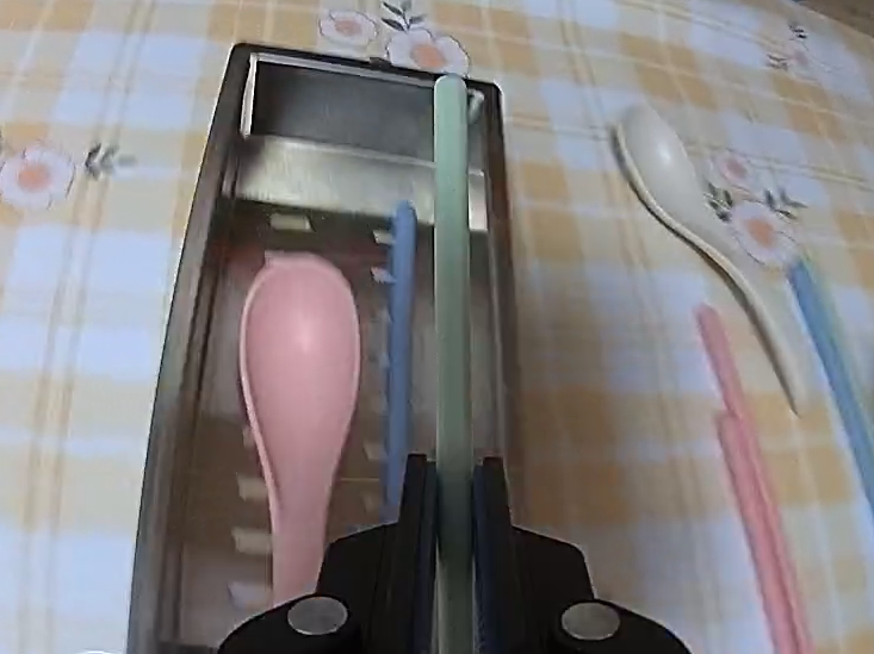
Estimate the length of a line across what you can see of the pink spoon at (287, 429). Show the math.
True size ≈ 2.8 cm
Endpoints: (250, 429), (348, 429)
Apparent size = 348 − 250 = 98 px
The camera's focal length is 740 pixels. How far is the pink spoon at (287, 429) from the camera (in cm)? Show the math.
Distance from the camera = focal length × true size ÷ apparent size = 740 × 2.8 ÷ 98 = 21.1 cm
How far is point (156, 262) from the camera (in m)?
0.234
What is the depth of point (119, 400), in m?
0.207
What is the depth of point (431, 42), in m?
0.328
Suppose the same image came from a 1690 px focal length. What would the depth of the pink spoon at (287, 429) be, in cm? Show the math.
Distance from the camera = focal length × true size ÷ apparent size = 1690 × 2.8 ÷ 98 = 48.3 cm
